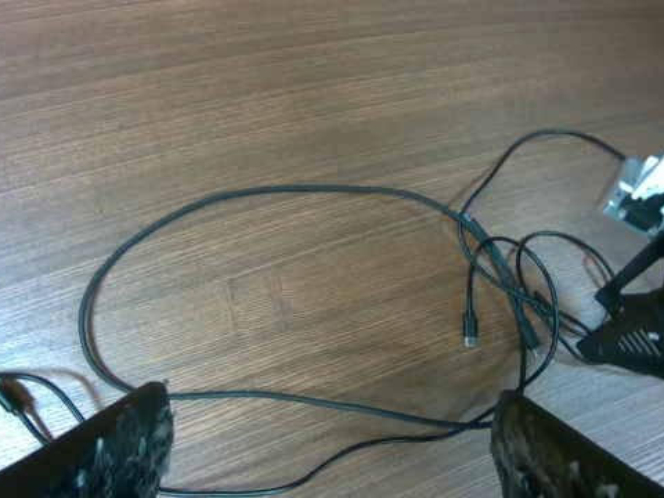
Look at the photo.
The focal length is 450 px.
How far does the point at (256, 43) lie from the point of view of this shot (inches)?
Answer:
15.3 inches
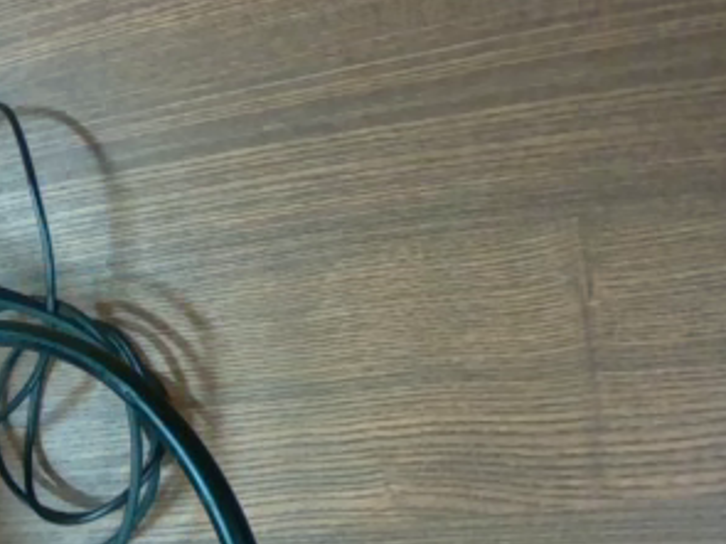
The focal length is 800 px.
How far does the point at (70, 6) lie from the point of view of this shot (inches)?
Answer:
13.1 inches
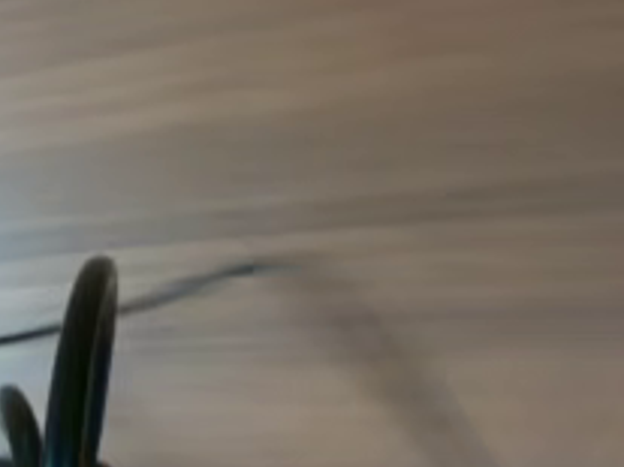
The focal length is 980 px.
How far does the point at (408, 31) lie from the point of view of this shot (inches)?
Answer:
16.9 inches
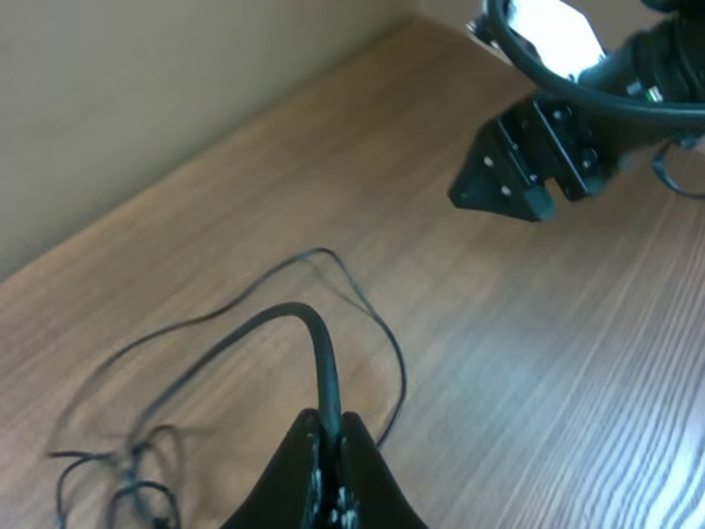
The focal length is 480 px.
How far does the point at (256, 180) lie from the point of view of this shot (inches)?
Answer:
23.2 inches
